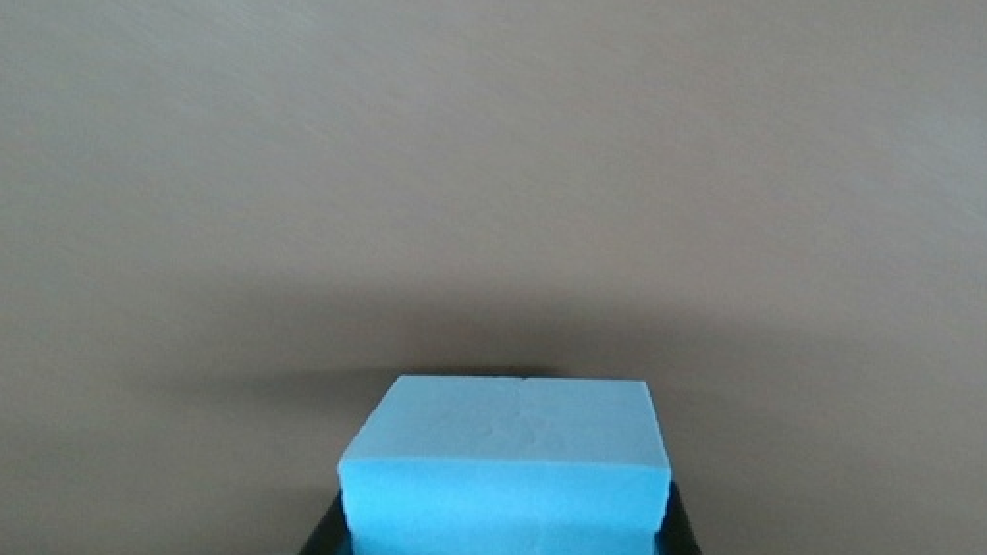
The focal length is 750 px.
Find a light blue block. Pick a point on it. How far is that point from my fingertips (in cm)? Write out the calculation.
Where the fingertips would meet: at (510, 518), depth ≈ 16.4 cm
Light blue block: at (506, 498), depth ≈ 13.5 cm
Ahead = object depth − fingertip depth = 13.5 − 16.4 = -2.9 cm
Right of the fingertips ≈ 0.1 cm
Down from the fingertips ≈ -1.5 cm
Straight-line distance = √(ahead² + right² + down²) = √((-2.9)² + 0.1² + (-1.5)²) = 3.3 cm
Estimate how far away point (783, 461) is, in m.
0.211
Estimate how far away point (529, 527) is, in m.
0.135
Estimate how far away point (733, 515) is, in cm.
21.1
